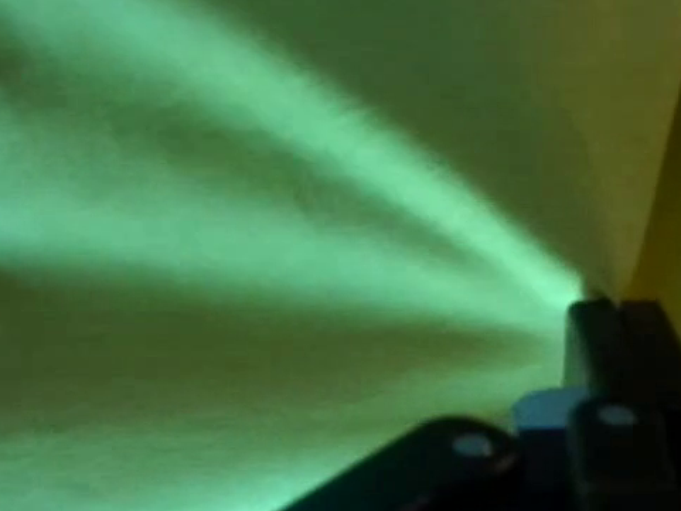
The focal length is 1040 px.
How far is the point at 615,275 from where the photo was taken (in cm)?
17.5

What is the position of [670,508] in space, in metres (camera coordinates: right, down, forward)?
(0.032, 0.025, 0.099)

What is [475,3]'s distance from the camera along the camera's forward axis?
185 mm

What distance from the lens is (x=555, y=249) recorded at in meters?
0.176

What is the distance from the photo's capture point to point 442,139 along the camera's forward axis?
7.10 inches

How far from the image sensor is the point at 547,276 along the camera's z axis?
0.177m

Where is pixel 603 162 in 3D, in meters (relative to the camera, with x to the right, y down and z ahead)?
(0.047, -0.017, 0.180)

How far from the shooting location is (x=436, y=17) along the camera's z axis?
0.608 feet

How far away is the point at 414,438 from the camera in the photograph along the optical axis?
122mm

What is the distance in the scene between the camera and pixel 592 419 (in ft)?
0.410

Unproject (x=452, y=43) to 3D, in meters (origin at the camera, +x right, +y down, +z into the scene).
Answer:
(0.020, -0.038, 0.184)

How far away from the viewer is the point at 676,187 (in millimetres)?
195
